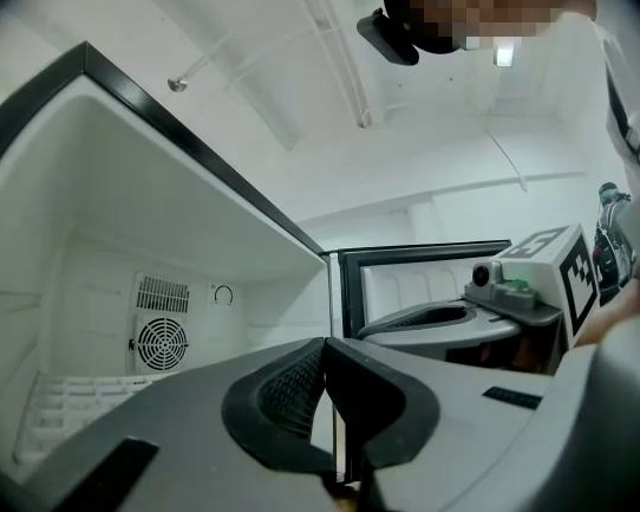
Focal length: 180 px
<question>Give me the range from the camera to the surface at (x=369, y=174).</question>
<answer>248.2 centimeters or so.</answer>
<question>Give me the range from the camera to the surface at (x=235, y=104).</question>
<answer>236.1 centimeters or so.</answer>
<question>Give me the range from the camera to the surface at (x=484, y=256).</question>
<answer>36.1 centimeters or so.</answer>
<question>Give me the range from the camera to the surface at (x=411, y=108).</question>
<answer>240.4 centimeters or so.</answer>
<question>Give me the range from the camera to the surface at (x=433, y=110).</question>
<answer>229.3 centimeters or so.</answer>
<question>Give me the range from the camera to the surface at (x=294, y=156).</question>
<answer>325.4 centimeters or so.</answer>
